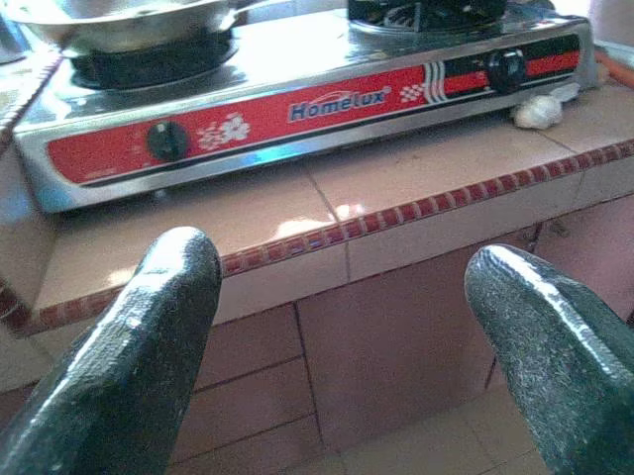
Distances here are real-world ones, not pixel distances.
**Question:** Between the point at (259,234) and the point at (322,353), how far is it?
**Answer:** 28.2 centimeters

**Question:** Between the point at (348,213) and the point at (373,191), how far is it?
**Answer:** 4.3 centimeters

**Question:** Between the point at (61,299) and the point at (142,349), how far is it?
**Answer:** 34.0 centimeters

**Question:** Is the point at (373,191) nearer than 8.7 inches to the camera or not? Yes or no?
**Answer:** no

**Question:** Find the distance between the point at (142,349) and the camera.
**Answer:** 6.1 centimeters

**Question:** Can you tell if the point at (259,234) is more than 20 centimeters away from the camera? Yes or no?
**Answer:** yes

